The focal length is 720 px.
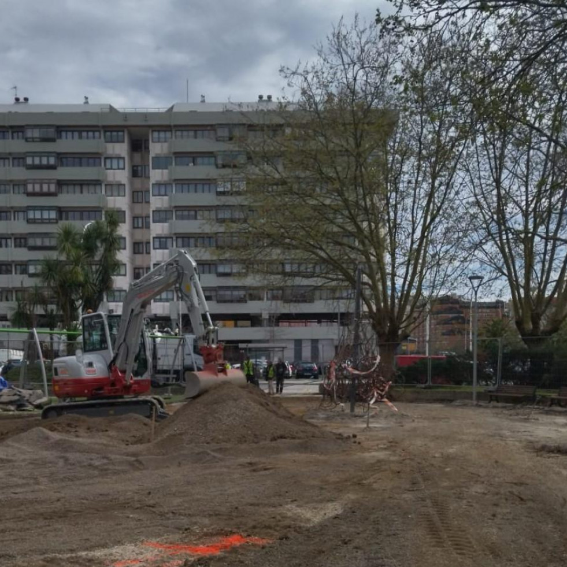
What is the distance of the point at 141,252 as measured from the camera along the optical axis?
71.4 meters

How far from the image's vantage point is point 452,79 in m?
10.5

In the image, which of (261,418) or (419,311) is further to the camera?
(419,311)

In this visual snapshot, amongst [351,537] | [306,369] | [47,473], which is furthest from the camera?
[306,369]

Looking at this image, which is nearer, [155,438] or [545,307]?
[155,438]

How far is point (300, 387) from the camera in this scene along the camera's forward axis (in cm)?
4084

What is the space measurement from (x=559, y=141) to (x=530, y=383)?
16.3 metres

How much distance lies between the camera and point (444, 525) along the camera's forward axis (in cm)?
725

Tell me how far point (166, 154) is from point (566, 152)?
59005 millimetres

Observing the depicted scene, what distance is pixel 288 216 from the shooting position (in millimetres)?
28453

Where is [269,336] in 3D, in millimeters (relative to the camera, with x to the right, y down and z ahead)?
(-1296, 4969, 67250)

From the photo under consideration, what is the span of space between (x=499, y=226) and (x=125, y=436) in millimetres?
9033

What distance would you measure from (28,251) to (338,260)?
150 feet

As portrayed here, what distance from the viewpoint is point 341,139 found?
2831 centimetres

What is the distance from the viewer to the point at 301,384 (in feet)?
149

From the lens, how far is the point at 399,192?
94.0ft

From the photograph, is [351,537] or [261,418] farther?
[261,418]

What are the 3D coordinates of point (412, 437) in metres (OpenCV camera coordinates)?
(2.84, 3.38, 15.78)

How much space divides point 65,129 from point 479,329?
136ft

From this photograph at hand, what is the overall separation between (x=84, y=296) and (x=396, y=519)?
33913mm

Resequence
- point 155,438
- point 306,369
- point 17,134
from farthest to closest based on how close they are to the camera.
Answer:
1. point 17,134
2. point 306,369
3. point 155,438

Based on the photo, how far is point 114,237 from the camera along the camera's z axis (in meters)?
41.4

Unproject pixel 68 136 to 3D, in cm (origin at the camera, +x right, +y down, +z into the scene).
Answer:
(-2007, -1371, 6719)
